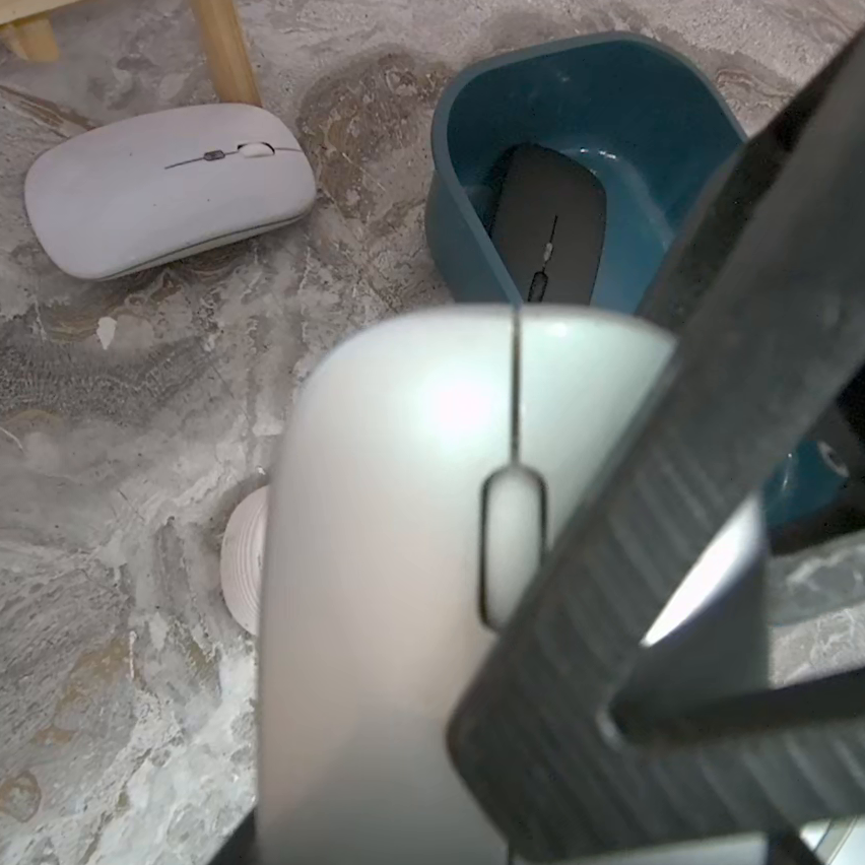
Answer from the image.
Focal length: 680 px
**Question:** Where, right or left, would the white mouse near (x=175, y=181) be in a top-bottom flipped copy of the picture?
**Answer:** left

**Question:** After a left-right mirror of this image, would the white mouse near (x=175, y=181) sit in the right or left half?
**Answer:** right

